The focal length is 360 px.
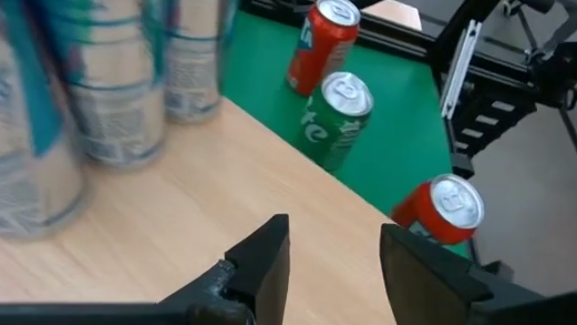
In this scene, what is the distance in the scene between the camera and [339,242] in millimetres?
235

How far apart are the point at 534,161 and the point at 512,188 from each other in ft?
1.021

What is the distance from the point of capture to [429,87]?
0.594 metres

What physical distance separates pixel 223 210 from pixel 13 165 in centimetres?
11.1

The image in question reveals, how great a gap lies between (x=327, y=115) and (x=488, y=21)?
9.207 ft

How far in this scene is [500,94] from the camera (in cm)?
65.2

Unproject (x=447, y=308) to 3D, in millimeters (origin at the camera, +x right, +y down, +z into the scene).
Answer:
(29, 27, 64)

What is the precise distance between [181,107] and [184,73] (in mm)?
29

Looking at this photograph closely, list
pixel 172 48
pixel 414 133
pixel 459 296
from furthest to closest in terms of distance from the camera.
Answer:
pixel 414 133 > pixel 172 48 > pixel 459 296

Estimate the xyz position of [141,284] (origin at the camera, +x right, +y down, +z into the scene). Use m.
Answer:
(-0.078, 0.065, 0.190)

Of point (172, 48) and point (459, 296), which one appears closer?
point (459, 296)

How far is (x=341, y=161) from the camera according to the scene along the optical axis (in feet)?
1.300

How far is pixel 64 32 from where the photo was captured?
0.136 m

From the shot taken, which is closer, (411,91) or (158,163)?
(158,163)

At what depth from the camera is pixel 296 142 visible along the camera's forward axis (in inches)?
15.66

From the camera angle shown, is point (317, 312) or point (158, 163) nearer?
point (317, 312)

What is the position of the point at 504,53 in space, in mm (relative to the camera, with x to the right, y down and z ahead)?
(1465, -736, 2388)

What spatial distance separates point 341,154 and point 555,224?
1845 millimetres

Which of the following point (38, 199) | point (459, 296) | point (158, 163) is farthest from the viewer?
point (158, 163)

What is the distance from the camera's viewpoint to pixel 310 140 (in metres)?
0.370

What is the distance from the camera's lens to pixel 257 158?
25.3 cm

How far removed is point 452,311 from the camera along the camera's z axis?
0.063 metres

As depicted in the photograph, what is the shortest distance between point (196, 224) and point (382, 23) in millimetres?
542
